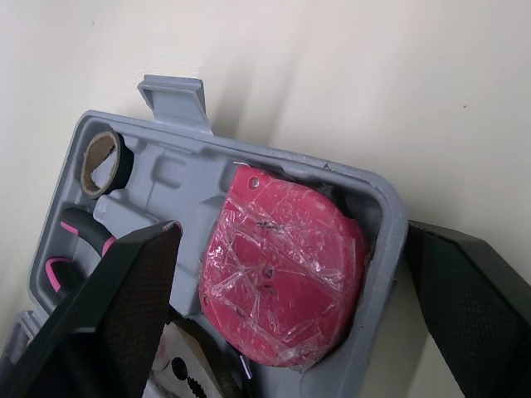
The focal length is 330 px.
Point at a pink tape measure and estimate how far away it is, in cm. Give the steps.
Location: (282, 273)
Edges: (251, 359), (312, 189)
Size in pixels = sqrt((312 - 251)**2 + (359 - 189)**2) = 181 px
Physical size ~ 5.5 cm
Distance = focal length * physical size / size in pixels = 330 * 5.5 / 181 = 10.0 cm
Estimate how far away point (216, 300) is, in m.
0.110
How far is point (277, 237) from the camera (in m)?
0.101
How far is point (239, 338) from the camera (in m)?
0.102
